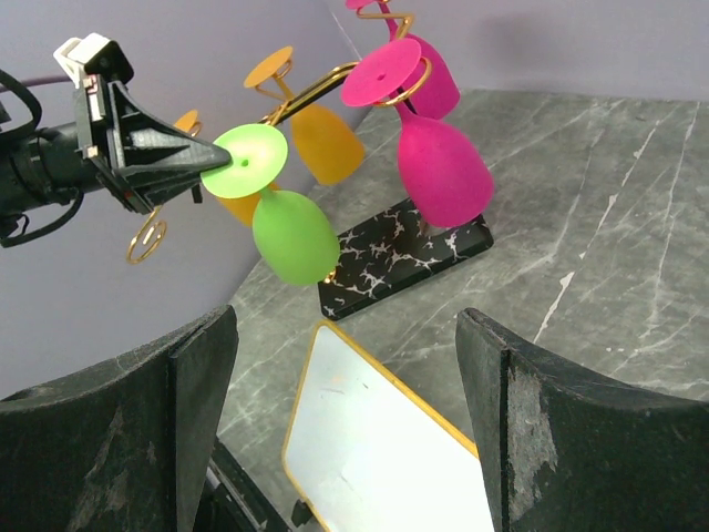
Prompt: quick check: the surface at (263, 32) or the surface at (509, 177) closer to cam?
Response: the surface at (509, 177)

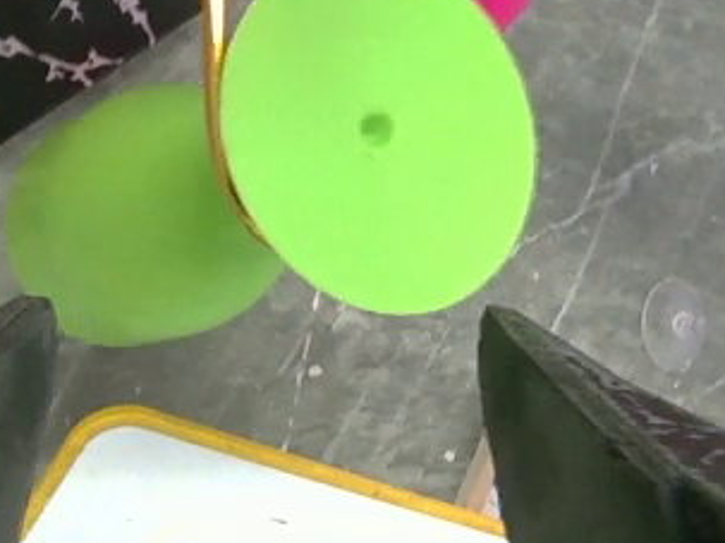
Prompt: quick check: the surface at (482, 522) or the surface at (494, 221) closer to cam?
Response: the surface at (494, 221)

